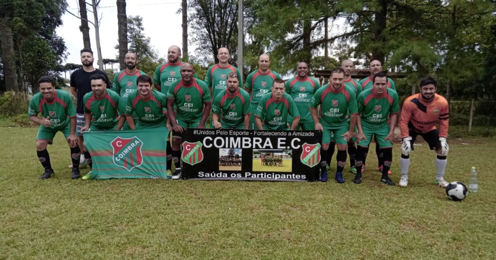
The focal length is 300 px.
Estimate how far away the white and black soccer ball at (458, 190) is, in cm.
409.8
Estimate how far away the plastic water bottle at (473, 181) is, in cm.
460.2
